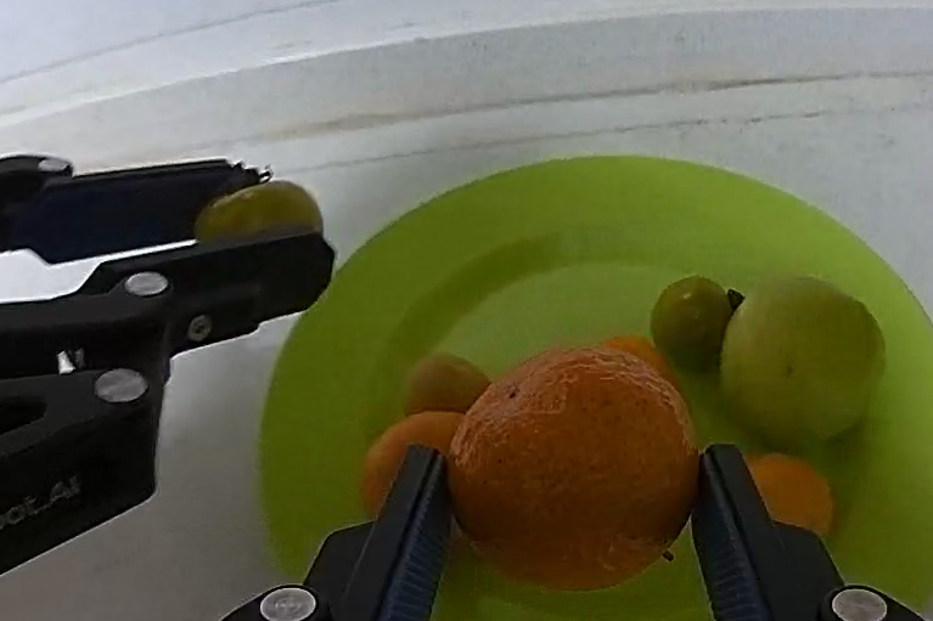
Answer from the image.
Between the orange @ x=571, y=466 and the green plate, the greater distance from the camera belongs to the green plate.
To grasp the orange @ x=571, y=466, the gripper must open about 3.8 cm.
